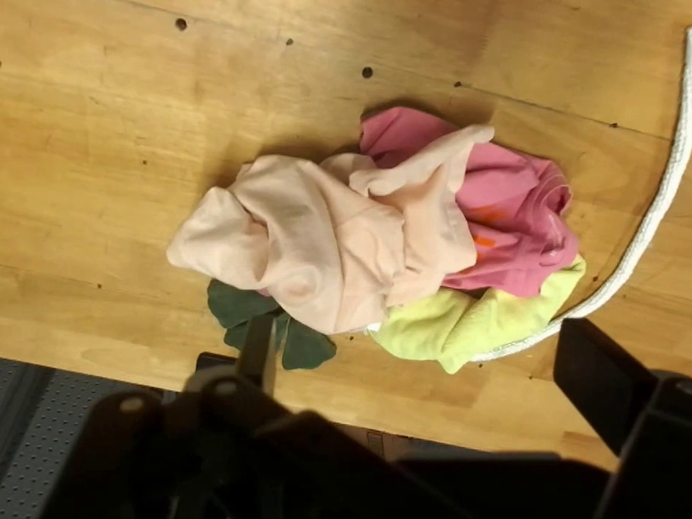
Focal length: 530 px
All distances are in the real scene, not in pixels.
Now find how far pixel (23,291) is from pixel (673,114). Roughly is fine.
27 inches.
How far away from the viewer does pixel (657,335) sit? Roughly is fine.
24 inches.
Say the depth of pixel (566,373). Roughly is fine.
6 inches.
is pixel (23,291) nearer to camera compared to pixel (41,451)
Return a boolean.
True
